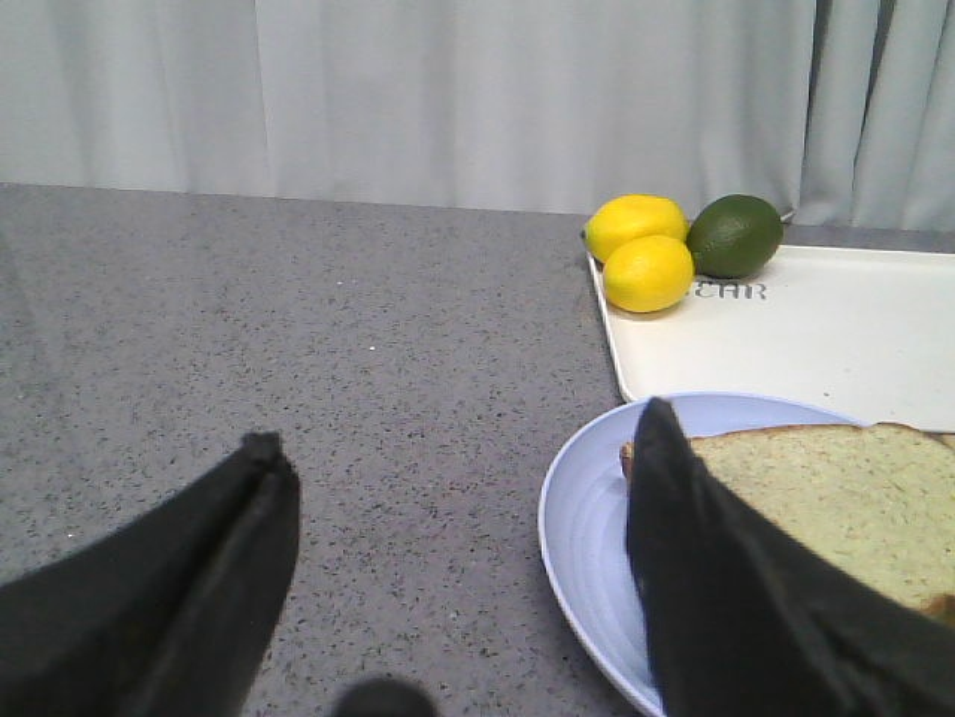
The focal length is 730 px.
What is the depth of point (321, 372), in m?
0.473
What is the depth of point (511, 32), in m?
0.650
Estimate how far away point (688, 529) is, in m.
0.094
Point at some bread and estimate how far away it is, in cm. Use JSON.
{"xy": [863, 496], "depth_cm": 30.8}
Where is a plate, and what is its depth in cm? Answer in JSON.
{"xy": [582, 511], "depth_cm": 36.0}
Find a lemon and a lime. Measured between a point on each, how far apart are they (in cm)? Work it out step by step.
Lemon: pixel (648, 275), depth ~ 52.5 cm
Lime: pixel (734, 235), depth ~ 57.3 cm
Difference across the image ~ 8.5 cm
Depth difference = 57.3 - 52.5 = 4.8 cm
Total distance = sqrt(difference across the image**2 + depth difference**2) = sqrt(8.5**2 + 4.8**2) = 9.8 cm
